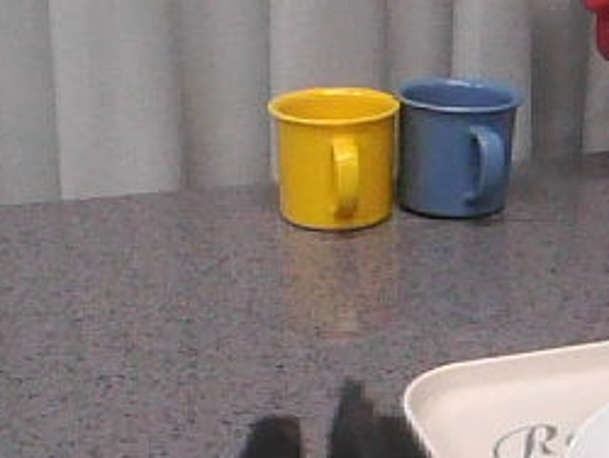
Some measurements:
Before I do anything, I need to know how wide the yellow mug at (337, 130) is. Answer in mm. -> Something like 67 millimetres.
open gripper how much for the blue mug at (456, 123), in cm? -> Something like 6.7 centimetres.
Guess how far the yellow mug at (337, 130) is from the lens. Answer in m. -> Roughly 0.665 metres from the viewpoint.
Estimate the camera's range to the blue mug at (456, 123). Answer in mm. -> I'd estimate 685 millimetres.
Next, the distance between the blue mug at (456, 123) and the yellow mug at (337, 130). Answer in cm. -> roughly 7.2 centimetres
